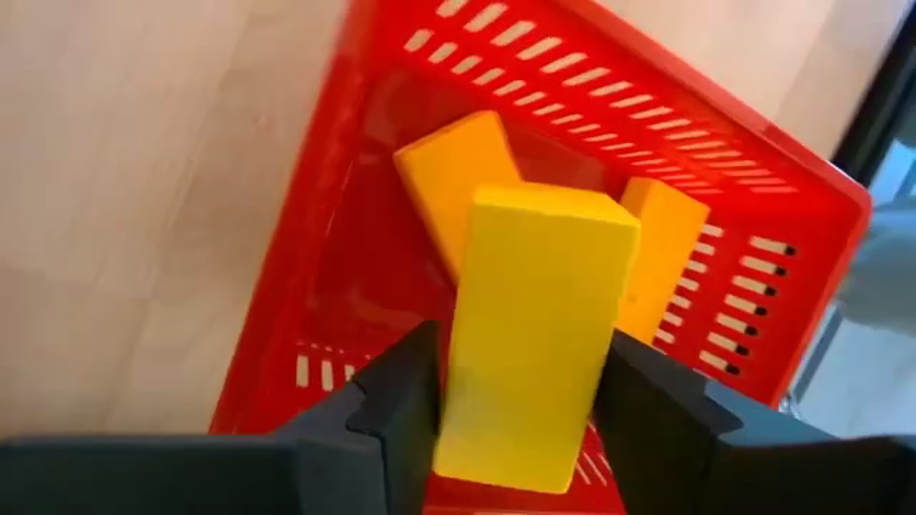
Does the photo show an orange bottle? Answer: No.
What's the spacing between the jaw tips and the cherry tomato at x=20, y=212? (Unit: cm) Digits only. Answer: No cherry tomato in view.
